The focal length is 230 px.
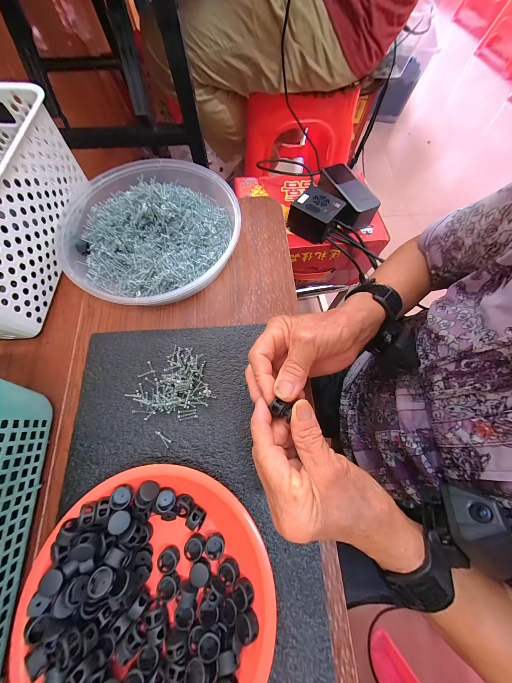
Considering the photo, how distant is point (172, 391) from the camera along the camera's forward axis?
0.250 m

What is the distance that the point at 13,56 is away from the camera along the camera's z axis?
40.7 cm

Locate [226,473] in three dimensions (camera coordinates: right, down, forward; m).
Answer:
(-0.030, 0.133, 0.230)

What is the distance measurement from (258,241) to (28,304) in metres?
0.302

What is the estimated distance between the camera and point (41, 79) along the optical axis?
1.315 ft

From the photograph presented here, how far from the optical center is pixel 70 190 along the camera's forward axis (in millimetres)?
318

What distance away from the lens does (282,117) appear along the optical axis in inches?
22.89

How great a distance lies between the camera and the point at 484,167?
136.0cm

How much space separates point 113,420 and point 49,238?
24.3 centimetres

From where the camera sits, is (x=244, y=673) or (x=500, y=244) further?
(x=500, y=244)

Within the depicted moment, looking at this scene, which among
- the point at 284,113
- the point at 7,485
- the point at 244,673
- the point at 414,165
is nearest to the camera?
the point at 244,673

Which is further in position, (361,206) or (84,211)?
(361,206)

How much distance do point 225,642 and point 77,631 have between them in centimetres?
11.1

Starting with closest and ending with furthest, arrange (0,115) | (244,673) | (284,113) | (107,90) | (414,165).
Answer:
(244,673)
(0,115)
(284,113)
(107,90)
(414,165)

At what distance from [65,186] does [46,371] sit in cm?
24.9

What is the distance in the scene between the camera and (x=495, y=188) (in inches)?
53.93

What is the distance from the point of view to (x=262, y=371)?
0.199m

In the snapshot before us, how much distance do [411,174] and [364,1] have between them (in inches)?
47.58

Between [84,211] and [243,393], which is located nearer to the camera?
[243,393]

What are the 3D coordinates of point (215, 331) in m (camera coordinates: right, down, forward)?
(-0.050, -0.012, 0.281)

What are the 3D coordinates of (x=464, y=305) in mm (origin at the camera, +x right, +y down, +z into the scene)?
(205, -35, 223)

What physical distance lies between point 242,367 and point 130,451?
14.5 centimetres

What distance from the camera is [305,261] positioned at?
18.11 inches
